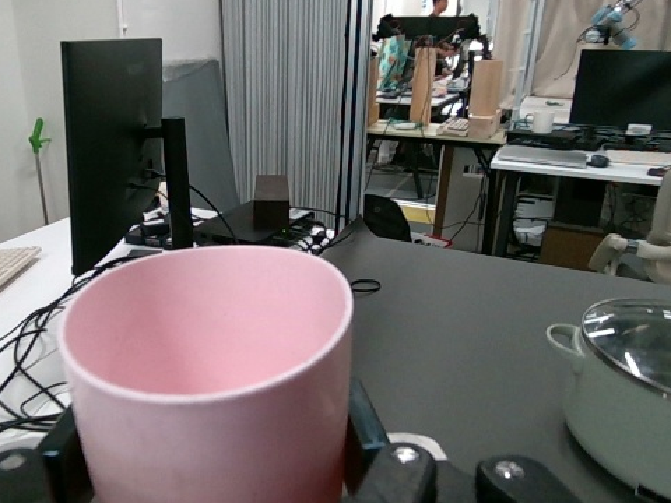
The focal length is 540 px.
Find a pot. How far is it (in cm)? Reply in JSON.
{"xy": [633, 407], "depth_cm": 54.2}
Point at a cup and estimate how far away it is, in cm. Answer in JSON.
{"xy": [207, 355], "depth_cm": 15.3}
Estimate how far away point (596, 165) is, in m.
2.081
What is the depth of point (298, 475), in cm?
10.6
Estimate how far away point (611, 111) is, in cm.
230.2
